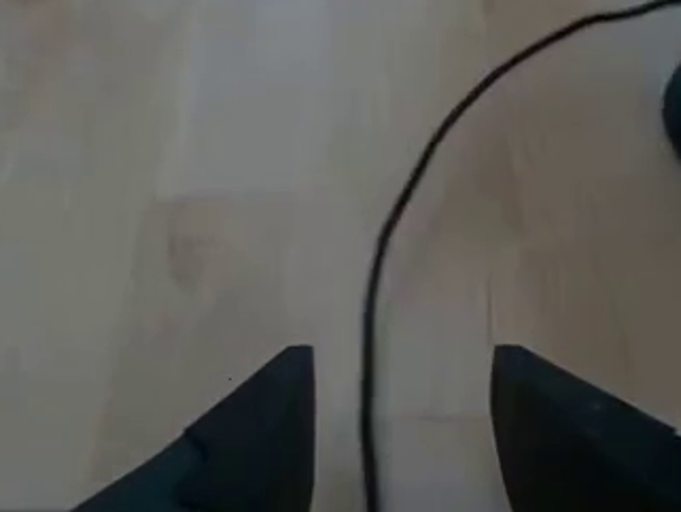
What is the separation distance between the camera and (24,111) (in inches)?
7.69

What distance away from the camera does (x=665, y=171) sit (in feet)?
0.504

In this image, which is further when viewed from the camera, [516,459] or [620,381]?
[620,381]

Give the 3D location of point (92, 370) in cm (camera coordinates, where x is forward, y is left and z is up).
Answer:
(14.5, 5.2, -2.4)

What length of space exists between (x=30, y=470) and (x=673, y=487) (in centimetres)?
11.8

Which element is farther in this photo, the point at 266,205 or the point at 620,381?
the point at 266,205

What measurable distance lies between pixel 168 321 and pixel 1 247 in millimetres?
52

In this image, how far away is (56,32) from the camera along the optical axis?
0.214 meters

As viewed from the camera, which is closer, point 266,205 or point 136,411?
point 136,411

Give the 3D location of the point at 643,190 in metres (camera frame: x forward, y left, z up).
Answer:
(0.152, -0.067, 0.014)

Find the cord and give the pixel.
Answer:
(372, 296)

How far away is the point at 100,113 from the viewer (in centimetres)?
19.0

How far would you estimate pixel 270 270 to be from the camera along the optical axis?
153 mm

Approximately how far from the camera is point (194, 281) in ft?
0.507

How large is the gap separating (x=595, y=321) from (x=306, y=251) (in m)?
0.062

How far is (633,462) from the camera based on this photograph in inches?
2.67

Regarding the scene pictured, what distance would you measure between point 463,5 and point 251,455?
0.527 feet

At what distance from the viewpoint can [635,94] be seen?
16.7cm
